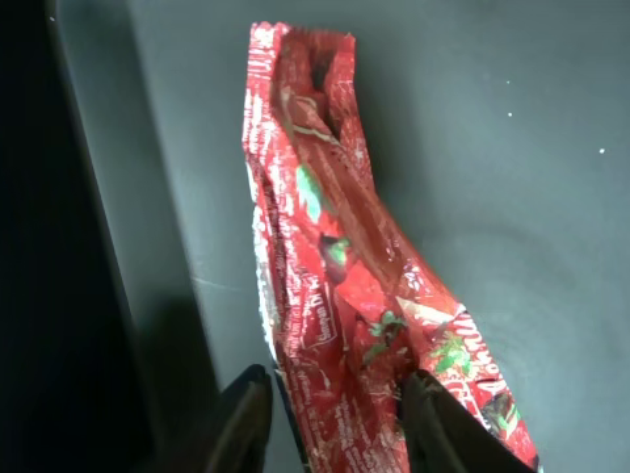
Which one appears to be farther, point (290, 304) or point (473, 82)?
point (473, 82)

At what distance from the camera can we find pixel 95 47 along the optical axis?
0.351 ft

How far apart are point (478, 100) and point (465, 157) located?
0.59 inches

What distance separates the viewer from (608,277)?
0.364ft

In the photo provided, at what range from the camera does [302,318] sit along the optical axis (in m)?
0.085

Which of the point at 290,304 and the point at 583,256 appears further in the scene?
the point at 583,256

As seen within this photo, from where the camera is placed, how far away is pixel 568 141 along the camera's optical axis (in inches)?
4.26

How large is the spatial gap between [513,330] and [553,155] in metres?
0.048

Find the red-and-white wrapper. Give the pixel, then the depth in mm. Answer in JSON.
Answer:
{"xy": [339, 263], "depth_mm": 84}

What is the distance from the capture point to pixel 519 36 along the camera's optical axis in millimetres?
106

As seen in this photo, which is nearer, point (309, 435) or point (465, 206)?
point (309, 435)

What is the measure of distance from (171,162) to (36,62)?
37mm

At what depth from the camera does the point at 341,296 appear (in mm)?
85

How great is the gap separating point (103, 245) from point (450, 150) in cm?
9.2

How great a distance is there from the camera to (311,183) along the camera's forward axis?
0.264 ft

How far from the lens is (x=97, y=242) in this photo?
0.358 feet

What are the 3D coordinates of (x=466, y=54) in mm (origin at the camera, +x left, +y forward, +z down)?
(-39, 107, -47)

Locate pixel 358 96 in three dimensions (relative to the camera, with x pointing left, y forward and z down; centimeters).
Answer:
(-1.1, 10.8, -3.5)
